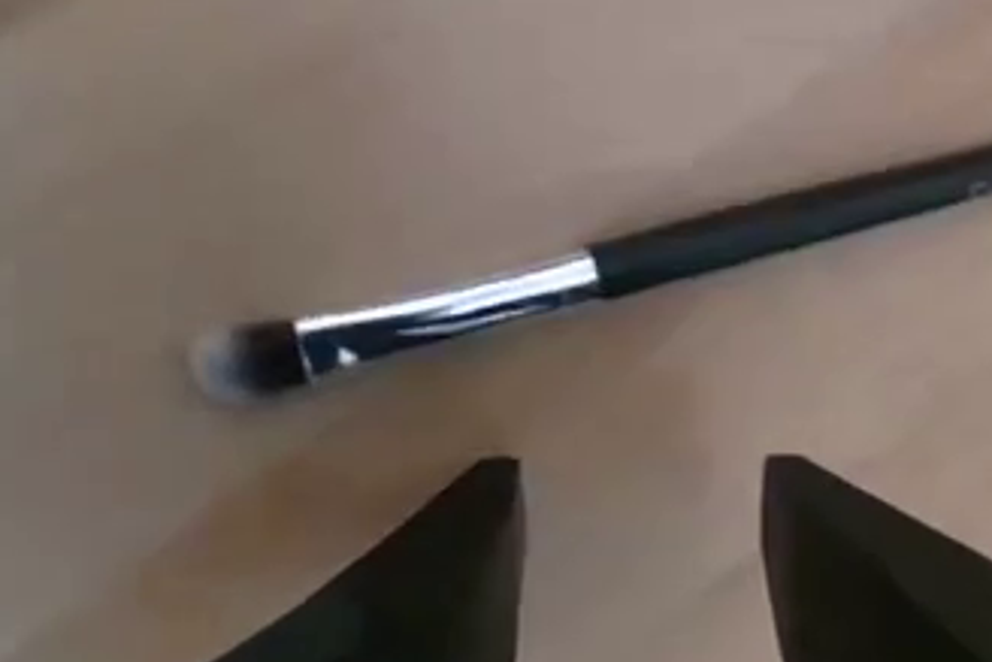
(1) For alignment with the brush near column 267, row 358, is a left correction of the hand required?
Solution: yes
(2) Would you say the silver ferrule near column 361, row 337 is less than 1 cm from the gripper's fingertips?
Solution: no
